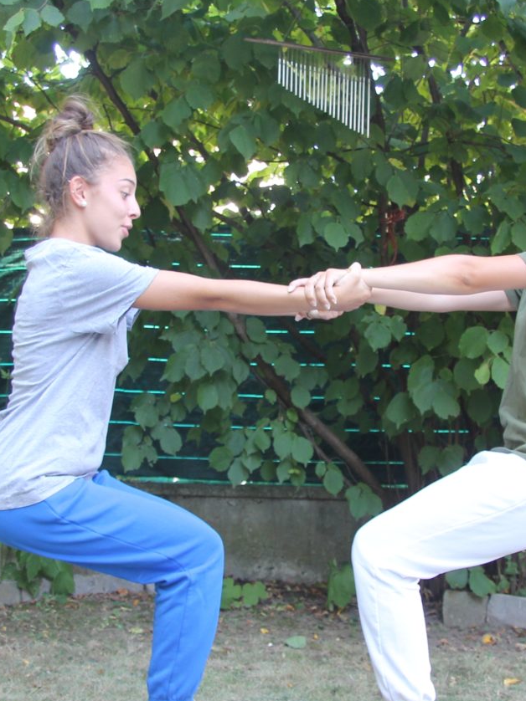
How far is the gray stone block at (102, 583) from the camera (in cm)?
627.3
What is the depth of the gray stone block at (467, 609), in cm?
568.0
